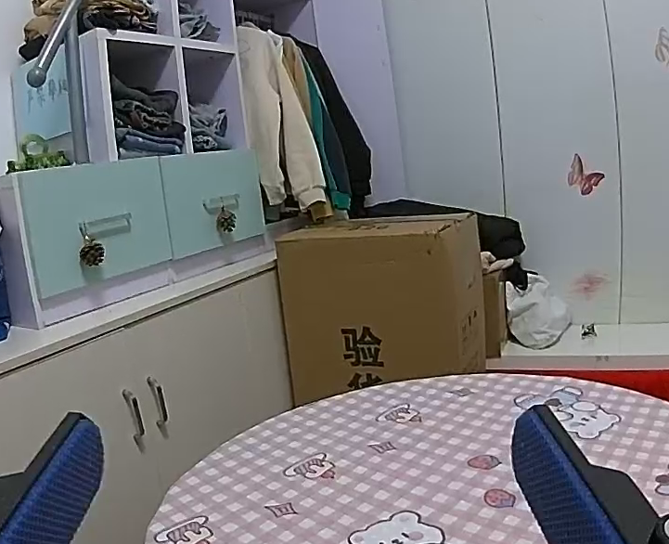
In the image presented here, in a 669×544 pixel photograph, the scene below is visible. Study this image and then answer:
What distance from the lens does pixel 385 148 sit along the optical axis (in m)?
1.92

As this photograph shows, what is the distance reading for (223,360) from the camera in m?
1.29

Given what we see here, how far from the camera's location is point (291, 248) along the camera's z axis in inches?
55.66

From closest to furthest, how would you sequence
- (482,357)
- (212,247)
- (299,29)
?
(212,247), (482,357), (299,29)

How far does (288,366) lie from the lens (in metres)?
1.52

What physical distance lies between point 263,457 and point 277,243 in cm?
87.5

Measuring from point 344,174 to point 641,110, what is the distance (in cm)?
97.7

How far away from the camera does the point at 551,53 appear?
1.67 metres

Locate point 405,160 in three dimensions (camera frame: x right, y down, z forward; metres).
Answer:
(0.245, -0.386, 1.948)

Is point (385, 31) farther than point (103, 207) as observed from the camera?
Yes

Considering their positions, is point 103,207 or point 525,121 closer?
point 103,207

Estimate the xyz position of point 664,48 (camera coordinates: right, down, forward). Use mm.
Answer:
(1054, -695, 1497)

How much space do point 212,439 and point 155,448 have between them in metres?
0.18

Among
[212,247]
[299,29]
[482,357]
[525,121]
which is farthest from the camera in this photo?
[299,29]

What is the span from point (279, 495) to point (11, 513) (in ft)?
1.56

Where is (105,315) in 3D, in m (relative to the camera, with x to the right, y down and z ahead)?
(-0.437, 0.084, 1.034)

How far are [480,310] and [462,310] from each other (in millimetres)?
185

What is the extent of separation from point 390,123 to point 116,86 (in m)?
1.01

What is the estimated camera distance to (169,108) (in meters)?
1.29

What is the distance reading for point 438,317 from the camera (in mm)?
1290

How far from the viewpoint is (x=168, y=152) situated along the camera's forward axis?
4.228 feet

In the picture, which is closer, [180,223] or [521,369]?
[180,223]

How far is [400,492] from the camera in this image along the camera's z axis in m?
0.50
